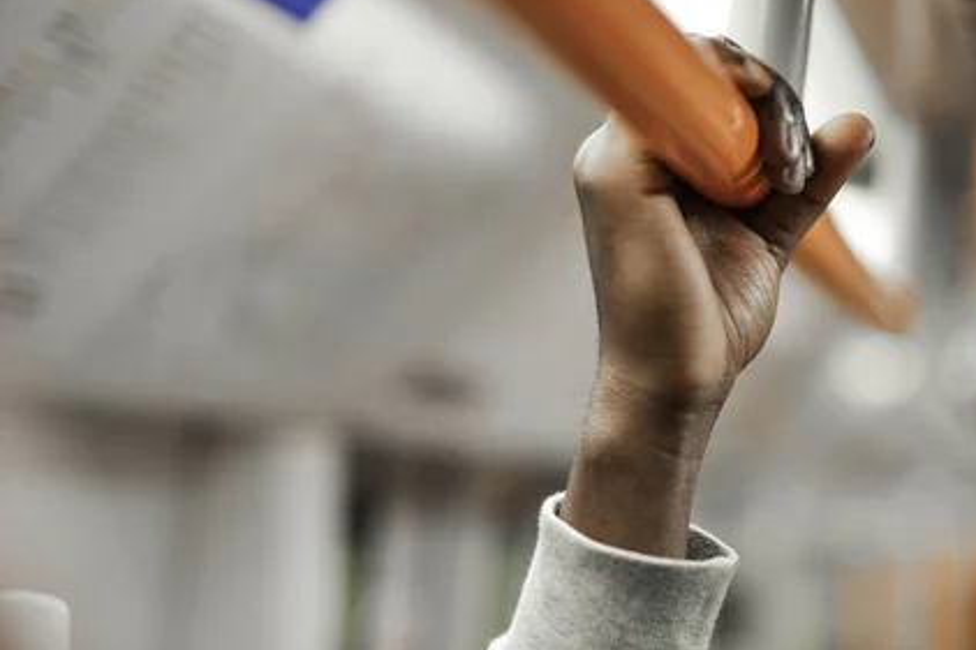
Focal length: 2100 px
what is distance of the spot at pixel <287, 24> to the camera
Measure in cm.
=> 123.2 centimetres.
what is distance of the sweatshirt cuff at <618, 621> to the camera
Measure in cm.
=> 94.4 centimetres.
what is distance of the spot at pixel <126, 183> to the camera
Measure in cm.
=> 123.1 centimetres.
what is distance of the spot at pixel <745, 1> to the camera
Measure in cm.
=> 98.0 centimetres.
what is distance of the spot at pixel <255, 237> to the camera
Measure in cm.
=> 136.8 centimetres.
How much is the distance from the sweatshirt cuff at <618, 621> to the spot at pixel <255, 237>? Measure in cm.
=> 52.7 centimetres.
